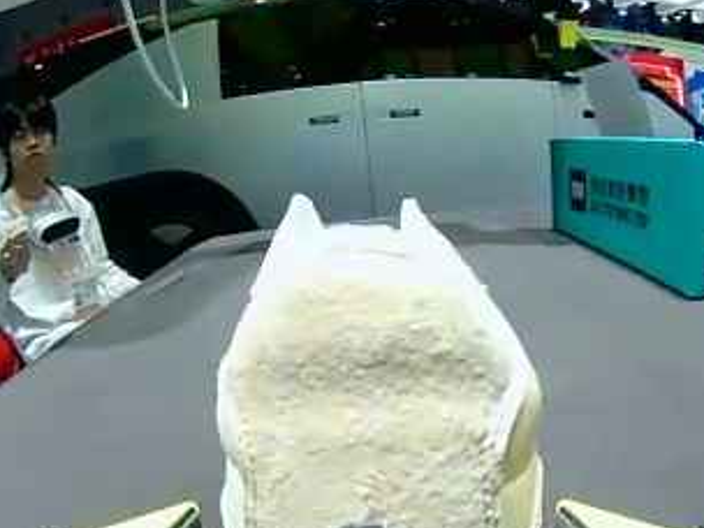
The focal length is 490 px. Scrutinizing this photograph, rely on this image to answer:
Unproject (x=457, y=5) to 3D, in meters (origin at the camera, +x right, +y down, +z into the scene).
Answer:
(0.546, -1.438, 2.395)

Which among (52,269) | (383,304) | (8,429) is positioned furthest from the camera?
(52,269)

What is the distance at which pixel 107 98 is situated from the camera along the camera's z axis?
2527 millimetres

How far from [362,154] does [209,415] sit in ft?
7.70

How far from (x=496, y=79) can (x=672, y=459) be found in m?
2.57

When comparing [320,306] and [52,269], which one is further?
[52,269]

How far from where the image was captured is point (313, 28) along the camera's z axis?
96.37 inches

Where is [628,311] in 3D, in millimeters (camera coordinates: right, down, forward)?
(223, 32, 351)

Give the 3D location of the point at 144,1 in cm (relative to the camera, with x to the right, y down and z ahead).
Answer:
(-141.6, -184.8, 281.7)

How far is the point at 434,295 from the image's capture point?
0.226 ft

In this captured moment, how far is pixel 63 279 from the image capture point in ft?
4.06

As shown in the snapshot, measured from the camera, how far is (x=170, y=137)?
2532 millimetres

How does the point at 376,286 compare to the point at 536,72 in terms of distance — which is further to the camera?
the point at 536,72

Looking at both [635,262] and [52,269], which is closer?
[635,262]

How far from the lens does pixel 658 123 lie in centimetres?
243.5

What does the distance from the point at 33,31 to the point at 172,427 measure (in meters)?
3.68

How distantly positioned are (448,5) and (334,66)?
0.71m

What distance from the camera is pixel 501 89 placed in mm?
2433

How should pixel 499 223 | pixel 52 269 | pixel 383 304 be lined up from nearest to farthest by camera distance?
pixel 383 304, pixel 499 223, pixel 52 269

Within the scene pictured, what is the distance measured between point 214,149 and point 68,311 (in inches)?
60.09

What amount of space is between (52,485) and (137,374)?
0.14 metres

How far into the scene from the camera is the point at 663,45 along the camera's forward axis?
4261mm

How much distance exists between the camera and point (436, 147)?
2.51 m
